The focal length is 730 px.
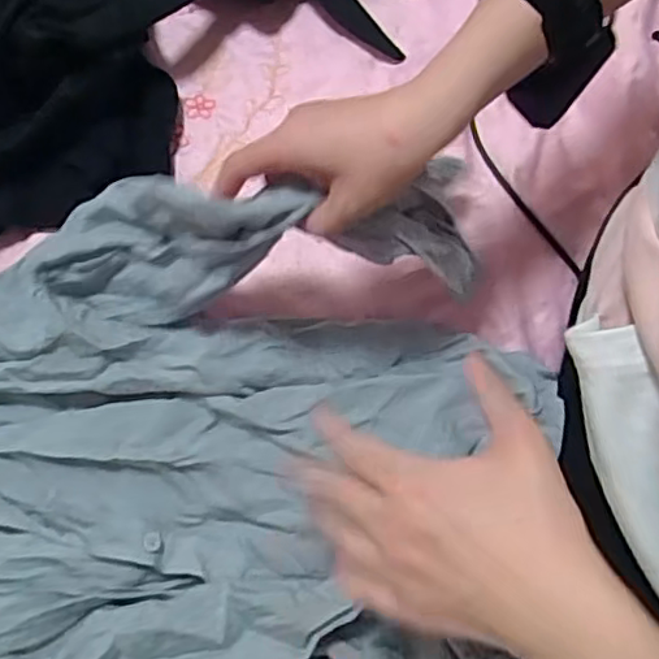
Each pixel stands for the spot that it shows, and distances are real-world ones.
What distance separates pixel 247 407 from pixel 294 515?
0.238ft

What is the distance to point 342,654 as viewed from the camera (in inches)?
19.01

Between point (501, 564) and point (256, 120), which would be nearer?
point (501, 564)

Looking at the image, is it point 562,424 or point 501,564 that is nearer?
point 501,564

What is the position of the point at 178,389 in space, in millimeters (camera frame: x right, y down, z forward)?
(-101, 35, 508)

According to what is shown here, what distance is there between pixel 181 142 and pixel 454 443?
0.312 m

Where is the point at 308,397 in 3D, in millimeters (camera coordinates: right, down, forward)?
(-14, 39, 507)

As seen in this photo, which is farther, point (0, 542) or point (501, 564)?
point (0, 542)

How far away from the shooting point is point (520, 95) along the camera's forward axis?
0.413 metres

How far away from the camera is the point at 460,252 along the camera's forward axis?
462 millimetres

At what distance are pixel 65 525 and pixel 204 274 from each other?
18.6cm

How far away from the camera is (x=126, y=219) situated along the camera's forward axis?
1.655 feet

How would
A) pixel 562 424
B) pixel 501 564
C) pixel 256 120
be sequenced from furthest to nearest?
pixel 256 120, pixel 562 424, pixel 501 564

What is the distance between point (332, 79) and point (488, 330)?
0.803 ft

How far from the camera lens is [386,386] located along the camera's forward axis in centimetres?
50.4

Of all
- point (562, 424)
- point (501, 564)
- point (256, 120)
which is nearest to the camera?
point (501, 564)

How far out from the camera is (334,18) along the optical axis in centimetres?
59.8

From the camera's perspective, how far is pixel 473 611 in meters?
0.324

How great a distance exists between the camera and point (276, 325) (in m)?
0.531

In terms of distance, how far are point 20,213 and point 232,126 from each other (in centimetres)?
17.7

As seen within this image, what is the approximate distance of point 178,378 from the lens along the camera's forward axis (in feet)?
1.663

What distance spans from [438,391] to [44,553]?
0.895 ft

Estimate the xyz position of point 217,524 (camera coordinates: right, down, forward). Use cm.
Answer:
(-7.3, 11.9, 51.4)
